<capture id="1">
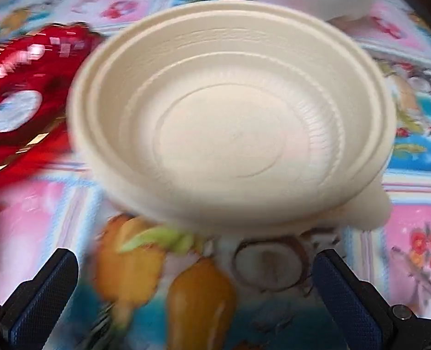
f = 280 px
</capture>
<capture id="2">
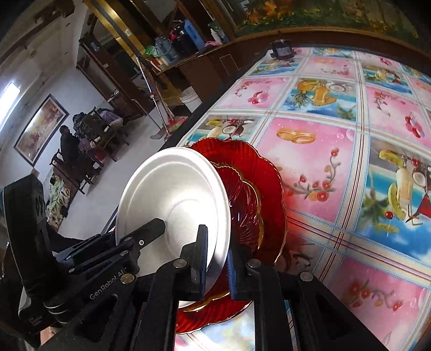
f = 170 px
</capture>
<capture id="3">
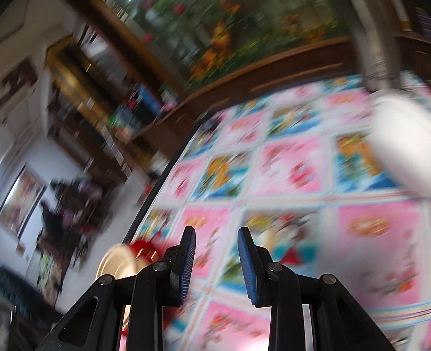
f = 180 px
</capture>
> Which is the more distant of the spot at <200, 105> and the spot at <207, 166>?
The spot at <200, 105>.
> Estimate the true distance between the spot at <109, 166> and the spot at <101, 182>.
62.7 cm.
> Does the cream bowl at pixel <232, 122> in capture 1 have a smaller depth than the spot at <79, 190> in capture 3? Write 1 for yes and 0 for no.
1
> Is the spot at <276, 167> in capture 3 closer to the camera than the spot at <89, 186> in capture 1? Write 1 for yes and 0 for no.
0
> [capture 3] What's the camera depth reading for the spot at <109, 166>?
336.4 cm.
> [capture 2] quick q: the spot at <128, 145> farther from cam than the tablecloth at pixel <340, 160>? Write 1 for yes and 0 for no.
1
